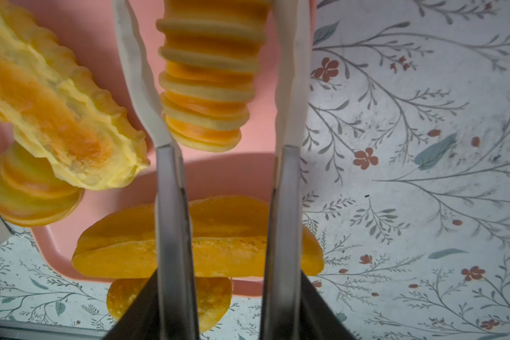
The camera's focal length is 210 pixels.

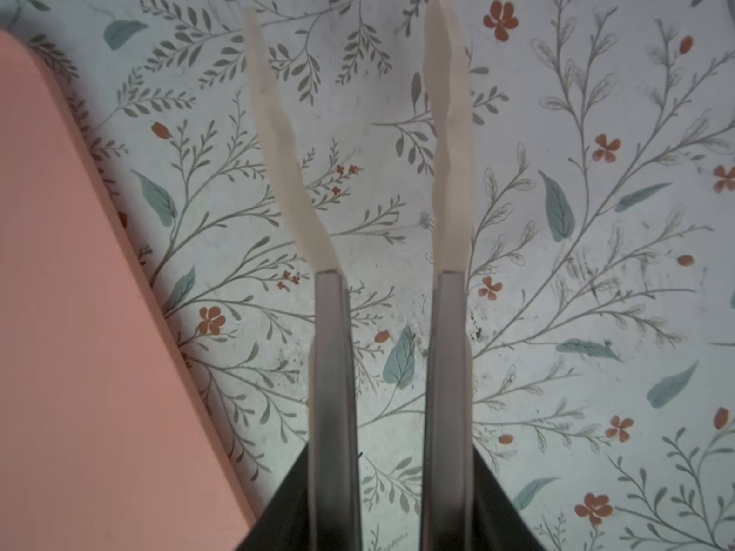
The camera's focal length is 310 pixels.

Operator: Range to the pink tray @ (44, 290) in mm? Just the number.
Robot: 169
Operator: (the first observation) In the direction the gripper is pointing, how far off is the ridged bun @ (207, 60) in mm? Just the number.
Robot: 61
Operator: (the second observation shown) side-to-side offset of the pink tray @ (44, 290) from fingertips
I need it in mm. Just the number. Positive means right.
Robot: -186
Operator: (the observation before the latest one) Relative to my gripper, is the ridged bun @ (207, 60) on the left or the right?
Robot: left
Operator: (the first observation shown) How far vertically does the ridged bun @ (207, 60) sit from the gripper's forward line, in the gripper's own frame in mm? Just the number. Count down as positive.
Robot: -75
